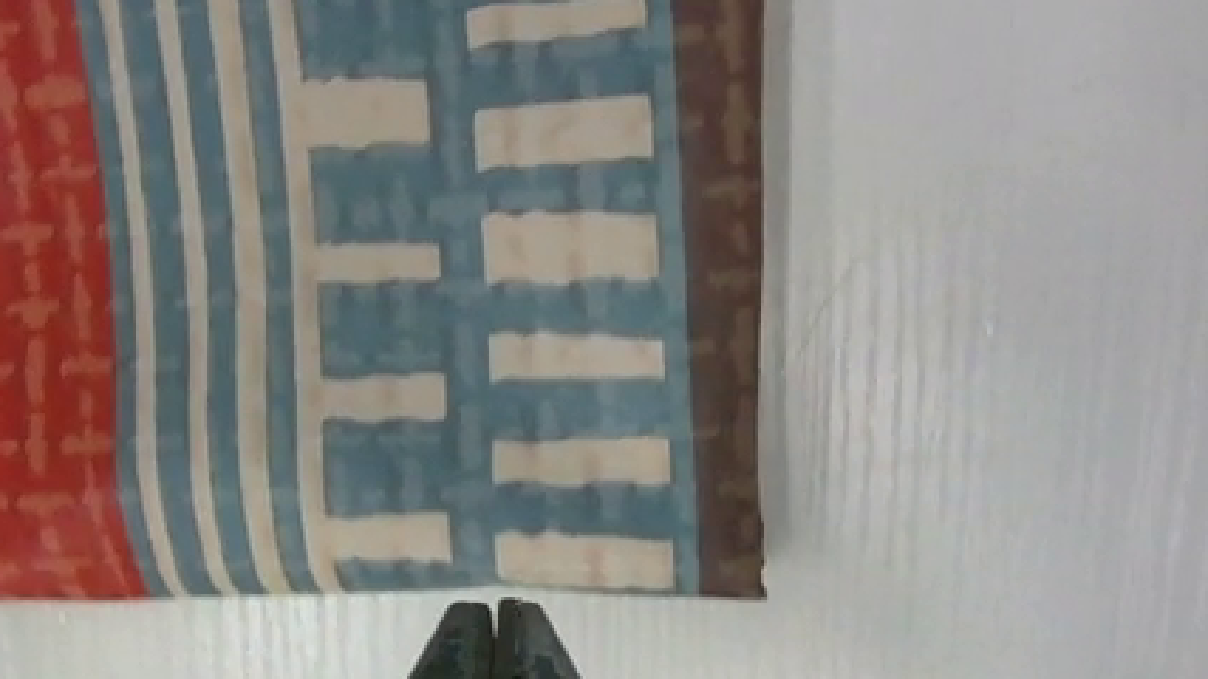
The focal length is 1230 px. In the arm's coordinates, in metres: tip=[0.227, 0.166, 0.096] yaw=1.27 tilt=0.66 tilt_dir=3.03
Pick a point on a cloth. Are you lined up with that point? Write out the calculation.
Cloth: at (15, 199)
Spot straight below the gripper: (559, 471)
Gap right in the picture ≈ -0.106 m
Gap up in the picture ≈ 0.050 m
Picture right, in the arm's axes = (cos(yaw), sin(yaw)) = (cos(1.27), sin(1.27)) = (0.296, 0.955)
Picture up, in the arm's axes = (-sin(yaw), cos(yaw)) = (-0.955, 0.296)
Move = gap right · picture right + gap up · picture up = -0.106 · (0.296, 0.955) + 0.050 · (-0.955, 0.296) = (-0.079, -0.086) m
Goal = tip + move = (0.227, 0.166) + (-0.079, -0.086) = (0.148, 0.080) m
Length of the move = √((-0.079)² + (-0.086)²) = 0.117 m
Lined up (within 0.02 m)? 0.117 ≥ 0.02, so no
